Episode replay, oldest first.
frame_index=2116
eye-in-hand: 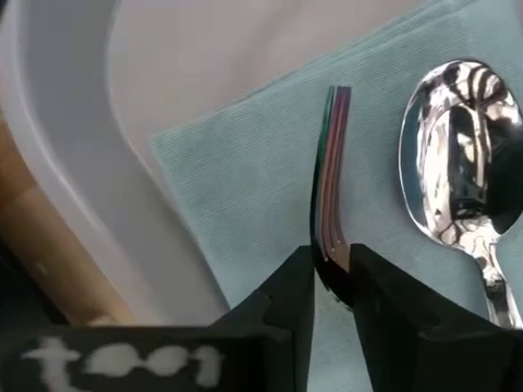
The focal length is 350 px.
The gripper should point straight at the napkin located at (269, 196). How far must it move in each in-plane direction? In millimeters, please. 21 to the left; 16 up
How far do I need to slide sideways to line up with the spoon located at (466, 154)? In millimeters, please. 38 to the right
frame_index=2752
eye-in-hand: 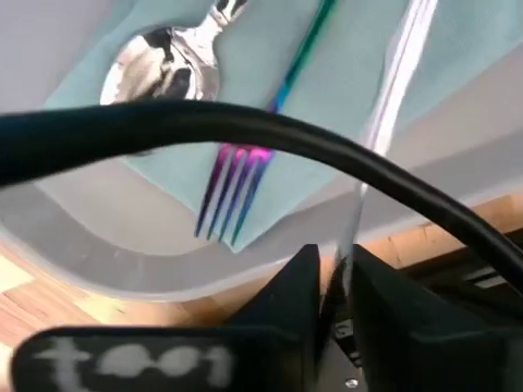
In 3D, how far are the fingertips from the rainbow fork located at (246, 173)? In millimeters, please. 92
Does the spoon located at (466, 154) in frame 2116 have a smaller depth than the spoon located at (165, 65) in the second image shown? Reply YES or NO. YES.
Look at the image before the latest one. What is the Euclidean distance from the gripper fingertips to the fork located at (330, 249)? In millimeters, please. 8
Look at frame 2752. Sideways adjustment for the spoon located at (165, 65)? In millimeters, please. 66 to the left
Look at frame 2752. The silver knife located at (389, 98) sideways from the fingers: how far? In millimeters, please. 30 to the right
